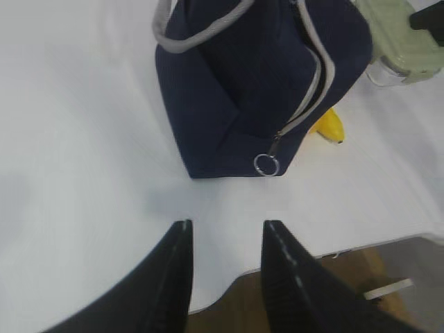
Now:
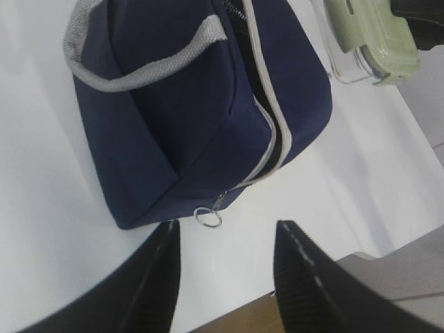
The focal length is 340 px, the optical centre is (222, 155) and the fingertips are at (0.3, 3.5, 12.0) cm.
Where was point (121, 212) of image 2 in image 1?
[192, 157]
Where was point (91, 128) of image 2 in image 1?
[167, 89]
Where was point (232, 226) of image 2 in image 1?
[295, 183]
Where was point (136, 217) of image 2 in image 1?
[204, 162]
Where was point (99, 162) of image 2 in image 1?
[172, 114]
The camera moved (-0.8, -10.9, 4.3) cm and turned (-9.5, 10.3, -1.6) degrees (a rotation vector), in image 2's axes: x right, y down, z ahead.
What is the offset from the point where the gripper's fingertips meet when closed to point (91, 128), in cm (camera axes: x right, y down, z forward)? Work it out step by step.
Match in image 1: (167, 89)
Lens distortion: small
Without the rotation = (167, 89) rotated by (9.5, -10.3, 1.6) degrees = (100, 20)
Disparity in y = 20 - 128 = -108 px
Pixels from centre = 20 - 155 = -135 px
Depth = (focal length * move down - pixels from centre * move ahead) / disparity = (340 * (-10.9) - (-135) * 4.3) / (-108) = (-3706 - (-580.5)) / (-108) = -3125.5 / (-108) = 28.9 cm
Right of the camera = (x - centre x) * depth / focal length = (91 - 222) * 28.9 / 340 = -11.1 cm
Down from the camera = (y - centre y) * depth / focal length = (128 - 155) * 28.9 / 340 = -2.3 cm
From the fingertips = (right, down, depth) - fingertips = (-11.1, -2.3, 28.9) - (0.3, 3.5, 12.0) = (-11.4, -5.8, 16.9) cm
Between the fingers? no
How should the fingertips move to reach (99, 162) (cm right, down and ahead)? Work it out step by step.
Match in image 1: (172, 114)
Lens distortion: small
Without the rotation = (172, 114) rotated by (9.5, -10.3, 1.6) degrees = (106, 49)
Disparity in y = 49 - 162 = -113 px
Pixels from centre = 49 - 155 = -106 px
Depth = (focal length * move down - pixels from centre * move ahead) / disparity = (340 * (-10.9) - (-106) * 4.3) / (-113) = (-3706 - (-455.8)) / (-113) = -3250.2 / (-113) = 28.8 cm
Right of the camera = (x - centre x) * depth / focal length = (99 - 222) * 28.8 / 340 = -10.4 cm
Down from the camera = (y - centre y) * depth / focal length = (162 - 155) * 28.8 / 340 = 0.6 cm
From the fingertips = (right, down, depth) - fingertips = (-10.4, 0.6, 28.8) - (0.3, 3.5, 12.0) = (-10.7, -2.9, 16.8) cm
Between the fingers? no
